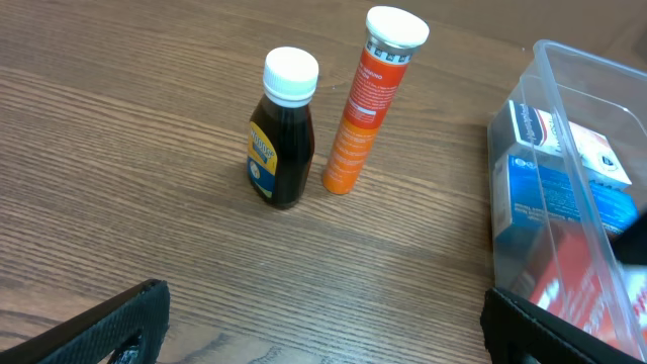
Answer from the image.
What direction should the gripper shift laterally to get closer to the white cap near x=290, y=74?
left
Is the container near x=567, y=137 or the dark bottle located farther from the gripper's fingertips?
container
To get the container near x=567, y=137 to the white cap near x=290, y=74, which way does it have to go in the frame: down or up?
up
